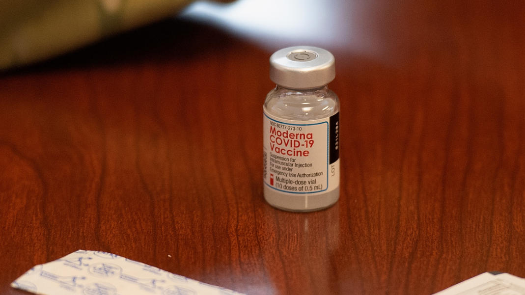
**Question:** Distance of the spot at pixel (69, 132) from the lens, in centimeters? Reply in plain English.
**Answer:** About 41.2 cm.

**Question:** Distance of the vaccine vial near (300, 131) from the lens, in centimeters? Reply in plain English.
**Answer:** About 34.8 cm.

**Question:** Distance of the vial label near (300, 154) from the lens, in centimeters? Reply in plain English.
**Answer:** About 35.2 cm.

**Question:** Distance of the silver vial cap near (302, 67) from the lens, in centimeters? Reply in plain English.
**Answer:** About 34.4 cm.

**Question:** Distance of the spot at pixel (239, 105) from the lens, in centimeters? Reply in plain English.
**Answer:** About 43.1 cm.

